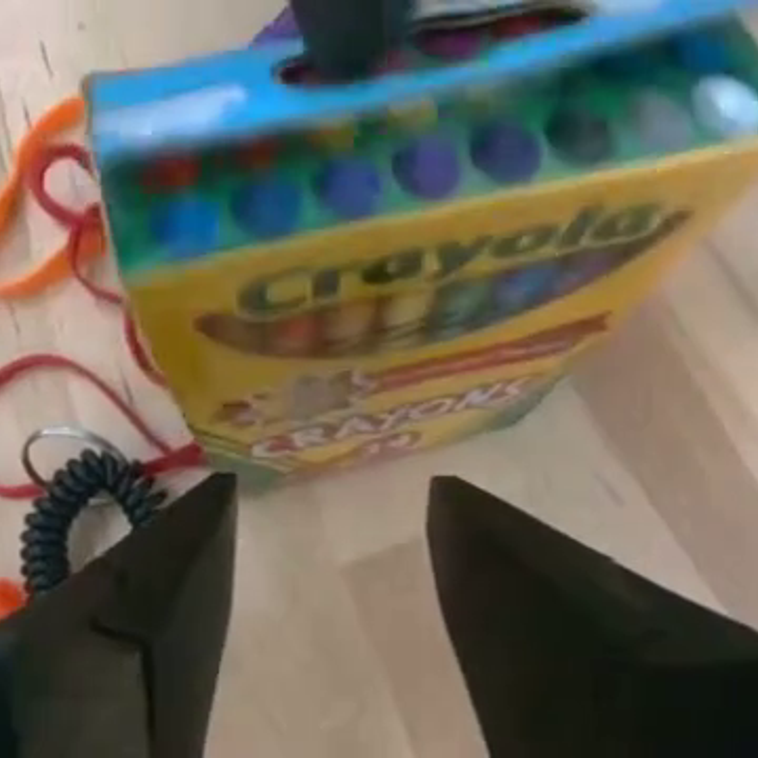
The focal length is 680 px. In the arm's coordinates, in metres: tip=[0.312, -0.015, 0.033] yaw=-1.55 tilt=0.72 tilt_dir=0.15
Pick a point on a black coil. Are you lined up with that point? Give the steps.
Black coil: pixel (97, 474)
Going straight down, the gripper lands at: (351, 538)
Gap right in the picture ≈ -0.056 m
Gap up in the picture ≈ 0.013 m
Picture right, in the arm's axes = (cos(yaw), sin(yaw)) = (cos(-1.55), sin(-1.55)) = (0.021, -1.000)
Picture up, in the arm's axes = (-sin(yaw), cos(yaw)) = (1.000, 0.021)
Move = gap right * picture right + gap up * picture up = -0.056 * (0.021, -1.000) + 0.013 * (1.000, 0.021) = (0.012, 0.056) m
New position = tip + move = (0.312, -0.015) + (0.012, 0.056) = (0.324, 0.041) m
Length of the move = sqrt(0.012^2 + 0.056^2) = 0.057 m
Lined up (within 0.02 m)? 0.057 >= 0.02, so no
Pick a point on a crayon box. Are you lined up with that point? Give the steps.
Crayon box: pixel (392, 234)
Going straight down, the gripper lands at: (351, 538)
Gap right in the picture ≈ 0.006 m
Gap up in the picture ≈ 0.016 m
Picture right, in the arm's axes = (cos(yaw), sin(yaw)) = (cos(-1.55), sin(-1.55)) = (0.021, -1.000)
Picture up, in the arm's axes = (-sin(yaw), cos(yaw)) = (1.000, 0.021)
Move = gap right * picture right + gap up * picture up = 0.006 * (0.021, -1.000) + 0.016 * (1.000, 0.021) = (0.016, -0.006) m
New position = tip + move = (0.312, -0.015) + (0.016, -0.006) = (0.328, -0.021) m
Length of the move = sqrt(0.016^2 + (-0.006)^2) = 0.017 m
Lined up (within 0.02 m)? 0.017 < 0.02, so yes
